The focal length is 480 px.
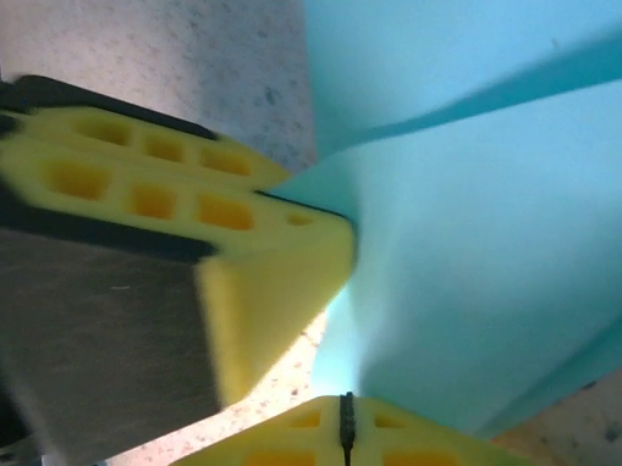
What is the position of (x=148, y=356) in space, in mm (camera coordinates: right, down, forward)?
(-26, 20, 78)

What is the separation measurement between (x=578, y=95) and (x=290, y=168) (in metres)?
0.07

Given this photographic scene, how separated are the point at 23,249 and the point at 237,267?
1.09 inches

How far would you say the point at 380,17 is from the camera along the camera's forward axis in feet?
0.30

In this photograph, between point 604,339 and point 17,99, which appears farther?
point 17,99

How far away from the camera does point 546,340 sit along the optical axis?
7.1 centimetres

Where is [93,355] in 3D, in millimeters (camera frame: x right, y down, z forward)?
(-33, 19, 75)

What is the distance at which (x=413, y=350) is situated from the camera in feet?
0.30

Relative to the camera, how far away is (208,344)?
0.258ft

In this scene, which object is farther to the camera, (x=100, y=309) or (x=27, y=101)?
(x=27, y=101)

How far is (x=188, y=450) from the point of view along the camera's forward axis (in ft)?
0.69

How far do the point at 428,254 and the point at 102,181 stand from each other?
0.188ft

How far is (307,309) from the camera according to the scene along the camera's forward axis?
0.308ft

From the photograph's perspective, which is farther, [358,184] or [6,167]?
[358,184]

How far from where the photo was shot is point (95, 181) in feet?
0.27

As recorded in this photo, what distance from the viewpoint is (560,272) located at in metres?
0.07

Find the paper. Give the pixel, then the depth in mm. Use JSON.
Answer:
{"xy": [535, 216], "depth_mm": 70}

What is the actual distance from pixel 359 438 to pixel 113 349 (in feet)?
0.13
